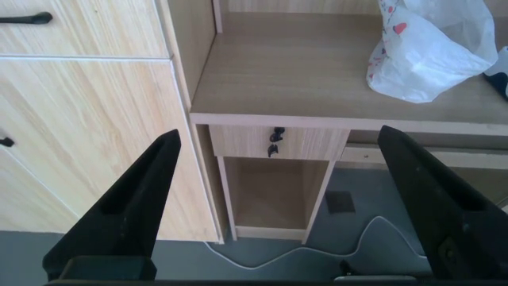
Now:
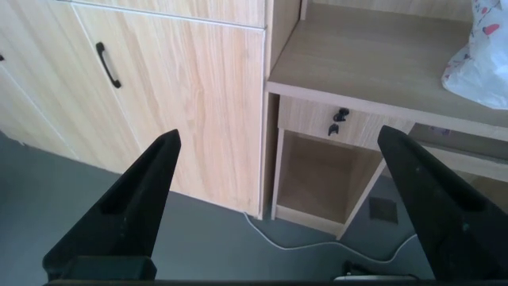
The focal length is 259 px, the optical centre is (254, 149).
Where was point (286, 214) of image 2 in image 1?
[248, 232]
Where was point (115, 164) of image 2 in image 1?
[40, 225]
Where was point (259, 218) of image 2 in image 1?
[221, 242]
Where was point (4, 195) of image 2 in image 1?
out of view
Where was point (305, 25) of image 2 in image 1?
[223, 38]
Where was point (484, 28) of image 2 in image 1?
[394, 27]
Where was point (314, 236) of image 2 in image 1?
[280, 246]
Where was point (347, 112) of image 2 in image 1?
[282, 130]
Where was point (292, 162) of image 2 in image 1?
[243, 176]
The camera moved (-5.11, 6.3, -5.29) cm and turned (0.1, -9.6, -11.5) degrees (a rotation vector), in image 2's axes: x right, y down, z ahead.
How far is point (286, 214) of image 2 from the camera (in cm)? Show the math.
Same point in image 1: (248, 232)
Lens distortion: small
Corrected for the turn = (248, 232) rotated by (-0.1, 9.6, 11.5) degrees = (275, 234)
Shift in y = 234 − 214 = 20 px
Pixels from centre = 234 − 149 = 85 px
Depth = (focal length × move down − pixels from centre × move ahead) / shift = (259 × 6.3 − 85 × (-5.29)) / 20 = (1631.7 − (-449.65)) / 20 = 2081.35 / 20 = 104.1 cm
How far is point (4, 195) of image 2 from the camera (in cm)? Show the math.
Same point in image 1: out of view, so can't triangulate
Depth ≈ 111.3 cm
